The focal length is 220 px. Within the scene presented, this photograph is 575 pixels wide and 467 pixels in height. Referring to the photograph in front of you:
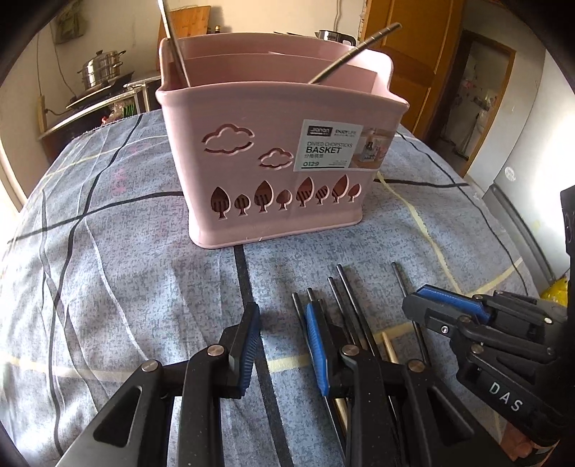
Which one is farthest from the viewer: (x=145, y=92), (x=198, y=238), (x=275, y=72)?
(x=145, y=92)

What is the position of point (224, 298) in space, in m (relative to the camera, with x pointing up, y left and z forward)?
(-0.029, 0.037, 0.130)

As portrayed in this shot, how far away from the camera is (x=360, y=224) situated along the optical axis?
18.0 centimetres

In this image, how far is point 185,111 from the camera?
0.077 metres

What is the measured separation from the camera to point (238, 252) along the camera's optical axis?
0.151 m

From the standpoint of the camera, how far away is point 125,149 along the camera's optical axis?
0.231 meters

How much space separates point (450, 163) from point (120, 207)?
10.891ft

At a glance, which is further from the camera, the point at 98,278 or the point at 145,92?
the point at 145,92

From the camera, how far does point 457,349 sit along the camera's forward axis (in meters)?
0.080

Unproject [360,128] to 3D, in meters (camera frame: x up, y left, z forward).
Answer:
(0.072, -0.045, 0.111)

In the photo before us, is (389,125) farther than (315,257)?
No

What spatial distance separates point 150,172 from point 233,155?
152 millimetres

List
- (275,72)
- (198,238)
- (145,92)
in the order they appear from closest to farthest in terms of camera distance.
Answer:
1. (275,72)
2. (198,238)
3. (145,92)

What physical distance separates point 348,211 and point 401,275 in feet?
0.221

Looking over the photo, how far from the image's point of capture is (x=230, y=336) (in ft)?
0.305

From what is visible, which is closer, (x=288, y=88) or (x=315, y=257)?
(x=288, y=88)

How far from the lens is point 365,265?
0.156 metres

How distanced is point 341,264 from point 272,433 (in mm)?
119

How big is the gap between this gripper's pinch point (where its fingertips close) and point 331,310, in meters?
0.030

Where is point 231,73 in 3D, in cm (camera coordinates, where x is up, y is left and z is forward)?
(10.6, 3.2, 9.8)

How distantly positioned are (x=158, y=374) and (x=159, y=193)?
169 millimetres

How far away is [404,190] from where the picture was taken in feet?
0.728

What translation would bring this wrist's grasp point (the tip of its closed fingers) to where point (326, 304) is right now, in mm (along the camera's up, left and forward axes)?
(1, -27, 4)

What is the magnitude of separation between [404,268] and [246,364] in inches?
5.48

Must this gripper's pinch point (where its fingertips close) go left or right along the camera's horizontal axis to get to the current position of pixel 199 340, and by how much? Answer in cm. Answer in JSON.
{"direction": "left", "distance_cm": 4.8}

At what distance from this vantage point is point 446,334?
97mm

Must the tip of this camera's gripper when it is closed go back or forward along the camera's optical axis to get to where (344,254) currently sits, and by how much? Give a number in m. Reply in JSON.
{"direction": "forward", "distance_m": 0.030}
